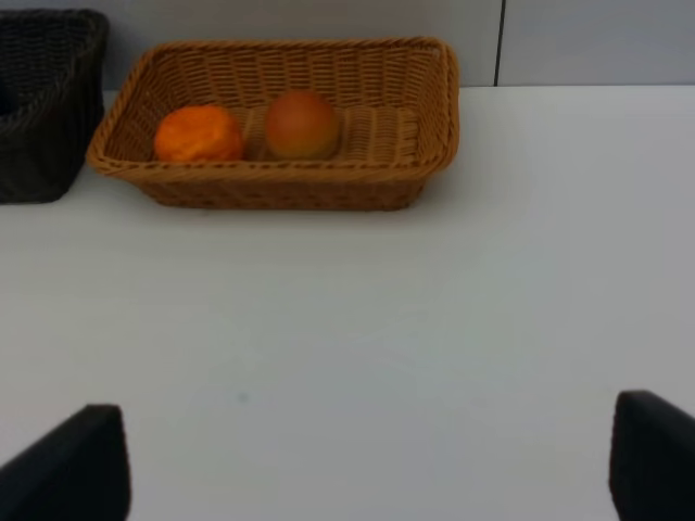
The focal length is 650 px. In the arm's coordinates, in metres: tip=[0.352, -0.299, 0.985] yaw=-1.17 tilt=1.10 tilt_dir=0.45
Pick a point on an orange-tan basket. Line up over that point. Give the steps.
Orange-tan basket: at (273, 194)
Where the gripper would land: below the image
Gap right in the image ≈ -0.087 m
Gap up in the image ≈ 0.338 m
Image right, in the arm's axes = (cos(yaw), sin(yaw)) = (cos(-1.17), sin(-1.17)) = (0.390, -0.921)
Image up, in the arm's axes = (-sin(yaw), cos(yaw)) = (0.921, 0.390)
Move = gap right × image right + gap up × image up = -0.087 × (0.390, -0.921) + 0.338 × (0.921, 0.390) = (0.277, 0.212) m
New position = tip + move = (0.352, -0.299) + (0.277, 0.212) = (0.629, -0.087) m
Length of the move = √(0.277² + 0.212²) = 0.349 m
Lined up already (within 0.02 m)? 0.349 ≥ 0.02, so no
